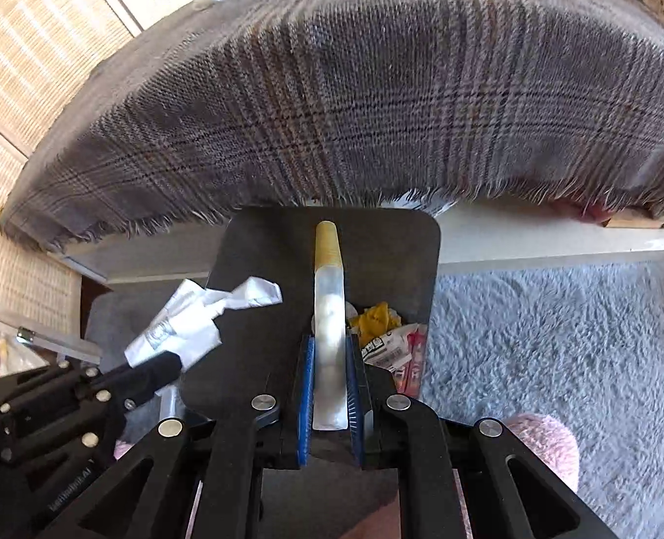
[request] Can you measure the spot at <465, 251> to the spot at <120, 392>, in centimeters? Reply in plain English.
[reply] 40.5 centimeters or so.
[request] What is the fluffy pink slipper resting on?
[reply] The grey-blue carpet
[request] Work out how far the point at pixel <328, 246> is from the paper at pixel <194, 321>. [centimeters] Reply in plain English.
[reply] That's roughly 8.0 centimeters.
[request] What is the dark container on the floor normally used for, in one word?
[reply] Rubbish
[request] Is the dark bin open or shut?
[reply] The bin is open, with some rubbish visible inside.
